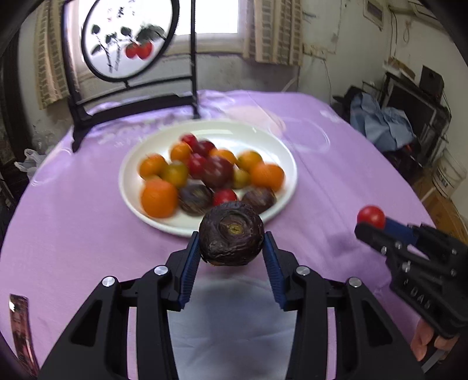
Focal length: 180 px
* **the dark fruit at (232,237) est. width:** 4.2 cm.
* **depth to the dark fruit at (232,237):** 10.7 cm.
